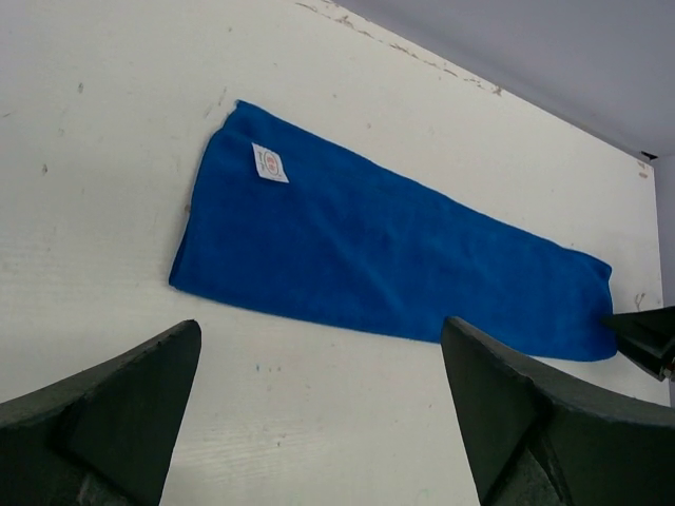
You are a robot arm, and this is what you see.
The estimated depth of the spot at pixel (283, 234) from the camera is 13.4 inches.
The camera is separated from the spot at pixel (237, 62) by 13.4 inches.
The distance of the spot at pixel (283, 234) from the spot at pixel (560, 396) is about 11.1 inches.
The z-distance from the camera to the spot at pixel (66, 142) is 10.6 inches.
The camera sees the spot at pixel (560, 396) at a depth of 3.1 inches.
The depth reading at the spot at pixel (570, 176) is 23.6 inches.
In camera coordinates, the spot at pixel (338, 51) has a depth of 15.6 inches.
